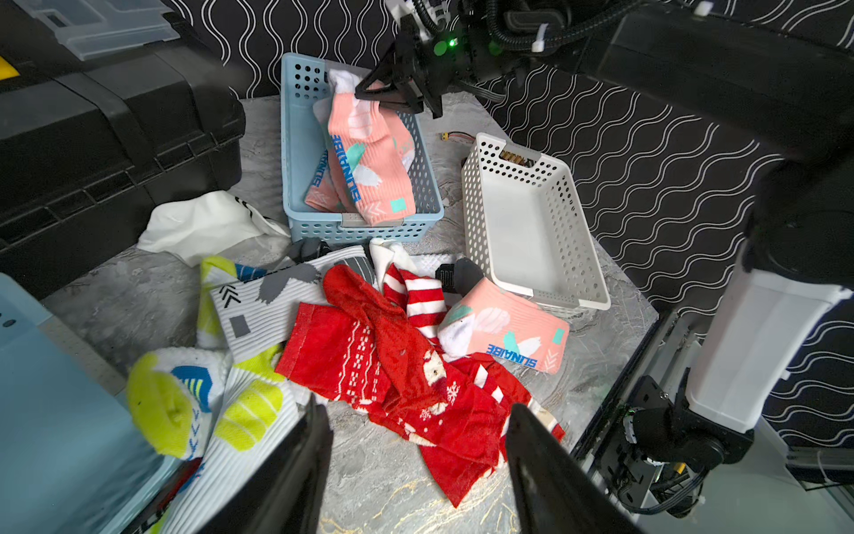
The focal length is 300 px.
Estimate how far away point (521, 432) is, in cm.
8.4
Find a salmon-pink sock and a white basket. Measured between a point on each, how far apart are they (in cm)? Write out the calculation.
Salmon-pink sock: pixel (363, 143), depth ≈ 41.6 cm
White basket: pixel (529, 241), depth ≈ 57.6 cm
Difference in the image plane ≈ 31.5 cm
Depth difference = 57.6 - 41.6 = 16.0 cm
Straight-line distance = √(difference in the image plane² + depth difference²) = √(31.5² + 16.0²) = 35.3 cm
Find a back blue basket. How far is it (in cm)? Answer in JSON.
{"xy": [336, 228], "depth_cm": 39.4}
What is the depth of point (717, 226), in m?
0.528
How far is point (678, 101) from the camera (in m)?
0.253
